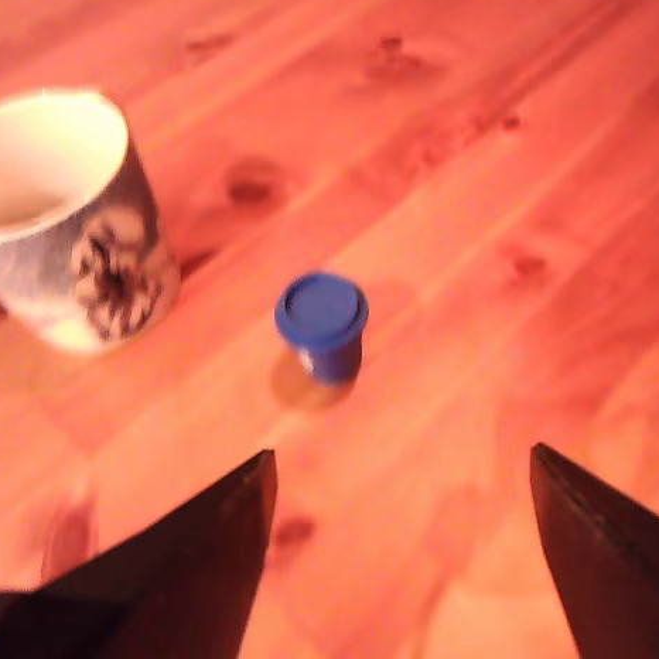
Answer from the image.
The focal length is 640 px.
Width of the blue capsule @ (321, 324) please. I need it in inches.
1.3 in.

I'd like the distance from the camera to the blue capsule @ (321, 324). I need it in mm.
238 mm.

